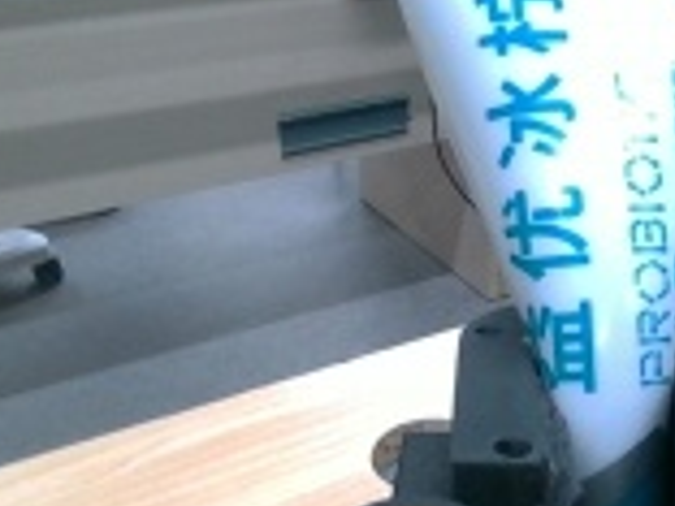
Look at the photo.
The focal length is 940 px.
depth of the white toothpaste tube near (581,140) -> 8.4 centimeters
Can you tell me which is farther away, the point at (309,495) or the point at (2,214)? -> the point at (2,214)
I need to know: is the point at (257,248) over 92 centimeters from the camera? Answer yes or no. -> yes
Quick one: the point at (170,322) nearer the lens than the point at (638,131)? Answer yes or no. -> no
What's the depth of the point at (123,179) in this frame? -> 142.5 centimeters
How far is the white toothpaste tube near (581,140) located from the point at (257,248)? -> 197.1 centimeters
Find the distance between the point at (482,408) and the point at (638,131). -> 2.9 centimeters
